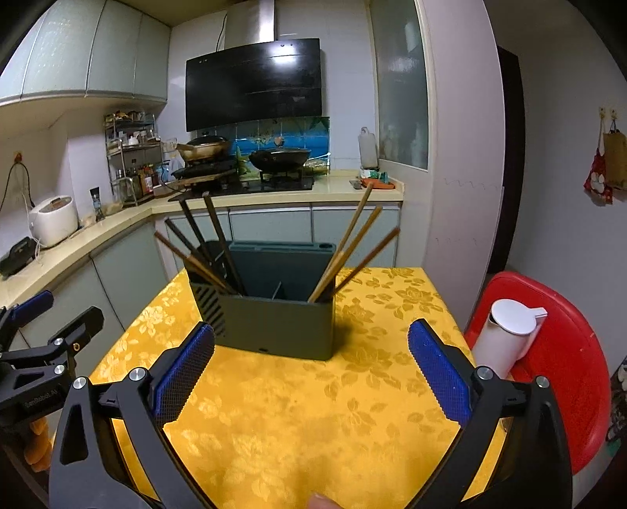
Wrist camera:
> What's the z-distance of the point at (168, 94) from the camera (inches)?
46.8 inches.
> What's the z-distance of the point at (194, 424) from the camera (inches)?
9.1 inches.
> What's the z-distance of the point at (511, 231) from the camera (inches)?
60.3 inches.
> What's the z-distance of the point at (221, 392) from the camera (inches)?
11.3 inches.
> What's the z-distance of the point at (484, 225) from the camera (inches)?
27.9 inches.
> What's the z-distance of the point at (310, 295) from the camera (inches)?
13.4 inches.
